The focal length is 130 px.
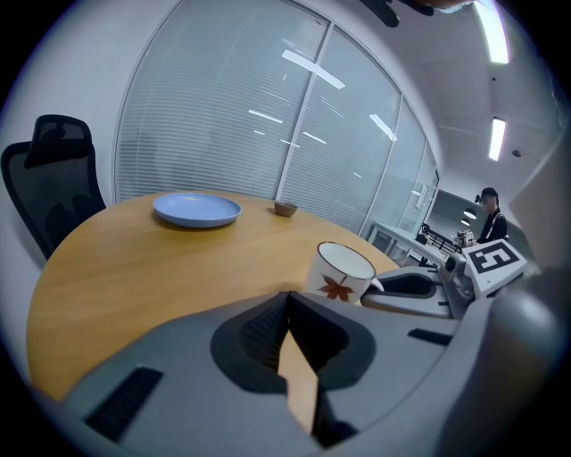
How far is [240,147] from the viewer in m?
0.68

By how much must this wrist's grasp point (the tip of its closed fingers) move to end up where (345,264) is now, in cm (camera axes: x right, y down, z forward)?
(7.6, -0.1, 7.0)

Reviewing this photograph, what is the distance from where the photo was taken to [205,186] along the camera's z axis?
696 mm

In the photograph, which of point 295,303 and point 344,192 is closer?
point 295,303

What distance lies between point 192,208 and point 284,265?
1.097ft

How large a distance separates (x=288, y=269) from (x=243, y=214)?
286 millimetres

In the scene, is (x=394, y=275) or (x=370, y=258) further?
(x=370, y=258)

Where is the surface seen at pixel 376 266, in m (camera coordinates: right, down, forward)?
(0.272, 0.115, 0.355)

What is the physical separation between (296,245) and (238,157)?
0.65 m

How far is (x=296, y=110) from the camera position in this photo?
687 millimetres

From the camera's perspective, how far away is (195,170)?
636 mm

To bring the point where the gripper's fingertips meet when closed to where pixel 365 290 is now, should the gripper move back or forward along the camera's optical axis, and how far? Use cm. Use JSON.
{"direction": "forward", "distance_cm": 2.2}

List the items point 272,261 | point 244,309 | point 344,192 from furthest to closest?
point 344,192, point 272,261, point 244,309

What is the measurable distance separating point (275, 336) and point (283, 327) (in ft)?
0.04

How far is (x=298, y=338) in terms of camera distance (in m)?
0.09

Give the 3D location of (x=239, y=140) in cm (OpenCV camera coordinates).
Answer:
(-26.8, -49.9, 66.2)

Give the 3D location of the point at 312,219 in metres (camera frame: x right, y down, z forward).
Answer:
(0.131, -0.047, 0.670)

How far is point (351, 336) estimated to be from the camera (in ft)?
0.16

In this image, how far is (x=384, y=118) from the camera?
3.003 ft

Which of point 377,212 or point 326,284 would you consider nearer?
point 326,284

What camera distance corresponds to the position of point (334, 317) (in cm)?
6.4

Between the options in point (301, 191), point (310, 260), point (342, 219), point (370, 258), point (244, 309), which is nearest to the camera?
point (244, 309)

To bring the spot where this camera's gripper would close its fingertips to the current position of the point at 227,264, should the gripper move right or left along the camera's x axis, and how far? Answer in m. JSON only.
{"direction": "left", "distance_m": 0.109}

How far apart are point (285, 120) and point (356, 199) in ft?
3.05

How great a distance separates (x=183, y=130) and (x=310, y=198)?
92.8 cm

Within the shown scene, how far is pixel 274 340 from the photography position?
8.1cm

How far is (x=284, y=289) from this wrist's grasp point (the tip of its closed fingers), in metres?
0.10
